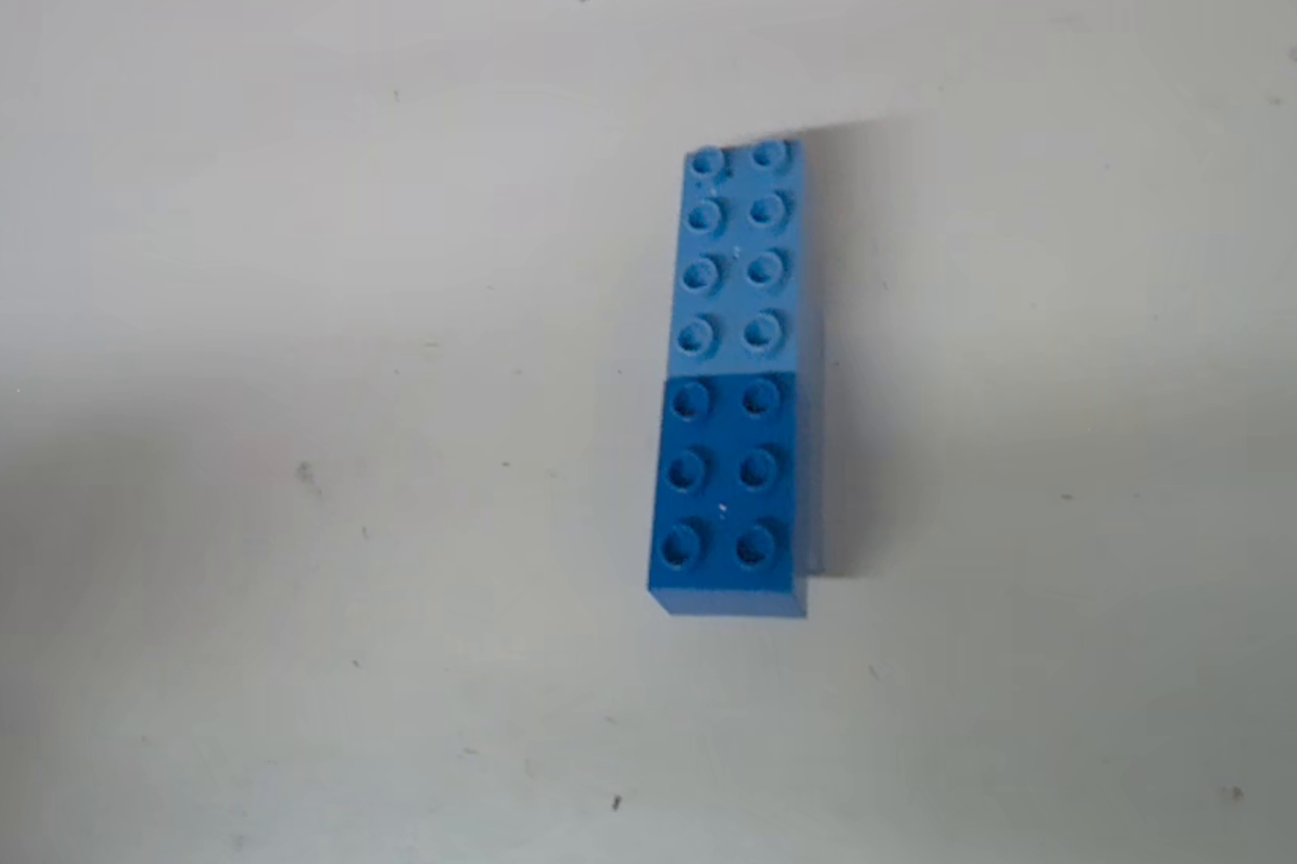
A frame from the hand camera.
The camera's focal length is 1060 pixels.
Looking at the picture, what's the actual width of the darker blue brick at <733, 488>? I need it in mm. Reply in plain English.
For the darker blue brick at <733, 488>, the width is 31 mm.
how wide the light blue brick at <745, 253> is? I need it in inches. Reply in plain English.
The real width of the light blue brick at <745, 253> is roughly 1.1 in.
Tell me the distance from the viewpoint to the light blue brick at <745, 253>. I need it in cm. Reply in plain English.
The camera is separated from the light blue brick at <745, 253> by 23.6 cm.
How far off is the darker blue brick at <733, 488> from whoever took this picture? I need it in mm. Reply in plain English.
The darker blue brick at <733, 488> sits 219 mm from the camera.
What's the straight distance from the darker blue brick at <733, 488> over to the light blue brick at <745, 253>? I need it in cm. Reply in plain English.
The straight-line distance between the darker blue brick at <733, 488> and the light blue brick at <745, 253> is 5.0 cm.
